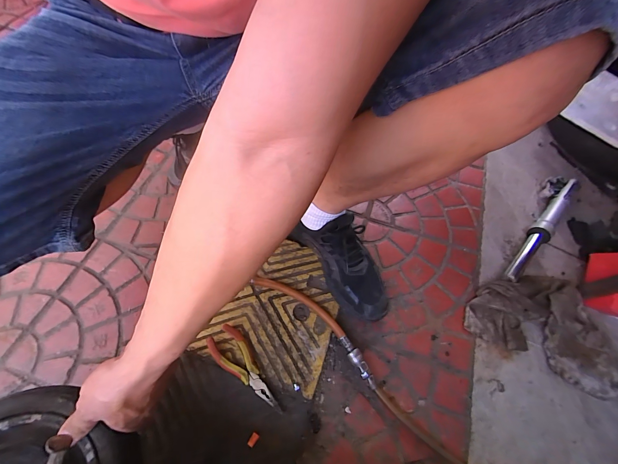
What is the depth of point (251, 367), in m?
0.429
